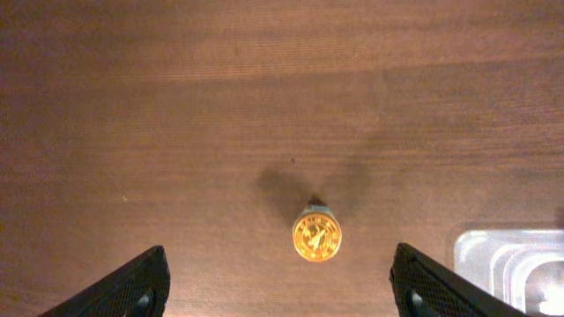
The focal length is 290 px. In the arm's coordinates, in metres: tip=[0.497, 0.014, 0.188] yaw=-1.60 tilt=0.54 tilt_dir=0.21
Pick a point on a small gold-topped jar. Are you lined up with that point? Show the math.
Small gold-topped jar: pixel (318, 239)
Spot straight below the gripper: (307, 210)
Error right in the image ≈ 0.010 m
Error up in the image ≈ -0.022 m
Image right, in the arm's axes = (cos(yaw), sin(yaw)) = (cos(-1.60), sin(-1.60)) = (-0.029, -1.000)
Image up, in the arm's axes = (-sin(yaw), cos(yaw)) = (1.000, -0.029)
Move = error right * image right + error up * image up = 0.010 * (-0.029, -1.000) + (-0.022) * (1.000, -0.029) = (-0.022, -0.009) m
Goal = tip + move = (0.497, 0.014) + (-0.022, -0.009) = (0.475, 0.005) m
Length of the move = sqrt((-0.022)^2 + (-0.009)^2) = 0.024 m
Lined up (within 0.02 m)? 0.024 >= 0.02, so no
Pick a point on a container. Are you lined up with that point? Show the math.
Container: pixel (507, 260)
Spot straight below the gripper: (307, 210)
Error right in the image ≈ 0.180 m
Error up in the image ≈ -0.047 m
Image right, in the arm's axes = (cos(yaw), sin(yaw)) = (cos(-1.60), sin(-1.60)) = (-0.029, -1.000)
Image up, in the arm's axes = (-sin(yaw), cos(yaw)) = (1.000, -0.029)
Move = error right * image right + error up * image up = 0.180 * (-0.029, -1.000) + (-0.047) * (1.000, -0.029) = (-0.052, -0.179) m
Goal = tip + move = (0.497, 0.014) + (-0.052, -0.179) = (0.445, -0.165) m
Length of the move = sqrt((-0.052)^2 + (-0.179)^2) = 0.186 m
Lined up (within 0.02 m)? 0.186 >= 0.02, so no
